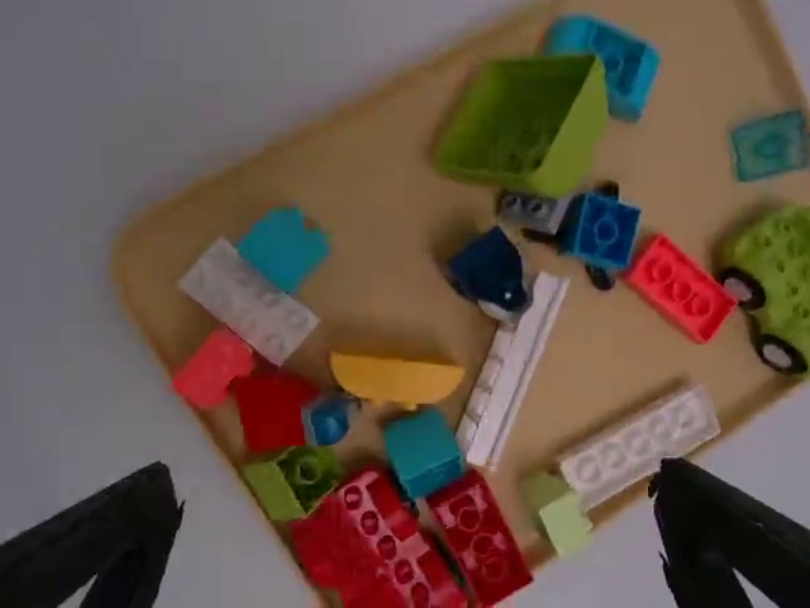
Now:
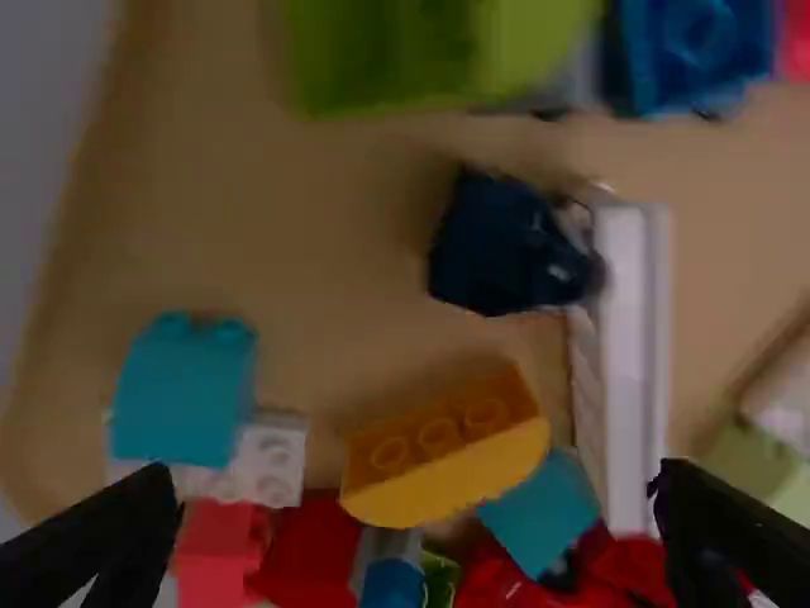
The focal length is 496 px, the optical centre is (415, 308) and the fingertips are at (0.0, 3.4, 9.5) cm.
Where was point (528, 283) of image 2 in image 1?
[494, 287]
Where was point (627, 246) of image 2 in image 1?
[545, 293]
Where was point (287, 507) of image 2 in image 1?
[273, 364]
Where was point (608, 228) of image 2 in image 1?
[542, 281]
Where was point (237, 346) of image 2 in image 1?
[319, 247]
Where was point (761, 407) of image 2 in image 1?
[569, 464]
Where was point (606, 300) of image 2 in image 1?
[524, 315]
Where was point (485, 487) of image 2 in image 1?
[408, 394]
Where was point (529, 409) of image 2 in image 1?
[451, 363]
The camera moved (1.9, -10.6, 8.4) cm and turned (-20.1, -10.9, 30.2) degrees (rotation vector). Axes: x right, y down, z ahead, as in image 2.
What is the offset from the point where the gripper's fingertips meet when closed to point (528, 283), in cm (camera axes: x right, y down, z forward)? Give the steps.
Match in image 1: (494, 287)
Lens distortion: small
Corrected for the turn = (494, 287) rotated by (20.1, 10.9, -30.2) degrees = (529, 33)
Parallax in y = 33 - 283 = -250 px
Pixels from centre = 33 - 308 = -275 px
Depth = (focal length * move down - pixels from centre * move ahead) / parallax = (496 * (-10.6) - (-275) * 8.4) / (-250) = (-5257.6 - (-2310)) / (-250) = -2947.6 / (-250) = 11.8 cm
Right of the camera = (x - centre x) * depth / focal length = (528 - 415) * 11.8 / 496 = 2.7 cm
Down from the camera = (y - centre y) * depth / focal length = (283 - 308) * 11.8 / 496 = -0.6 cm
From the fingertips = (right, down, depth) - fingertips = (2.7, -0.6, 11.8) - (0.0, 3.4, 9.5) = (2.7, -4.0, 2.3) cm
Between the fingers? no
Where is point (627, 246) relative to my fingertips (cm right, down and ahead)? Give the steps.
Match in image 1: (545, 293)
Lens distortion: small
Corrected for the turn = (545, 293) rotated by (20.1, 10.9, -30.2) degrees = (588, 4)
Parallax in y = 4 - 246 = -242 px
Pixels from centre = 4 - 308 = -304 px
Depth = (focal length * move down - pixels from centre * move ahead) / parallax = (496 * (-10.6) - (-304) * 8.4) / (-242) = (-5257.6 - (-2553.6)) / (-242) = -2704 / (-242) = 11.2 cm
Right of the camera = (x - centre x) * depth / focal length = (627 - 415) * 11.2 / 496 = 4.8 cm
Down from the camera = (y - centre y) * depth / focal length = (246 - 308) * 11.2 / 496 = -1.4 cm
From the fingertips = (right, down, depth) - fingertips = (4.8, -1.4, 11.2) - (0.0, 3.4, 9.5) = (4.8, -4.8, 1.7) cm
Between the fingers? no
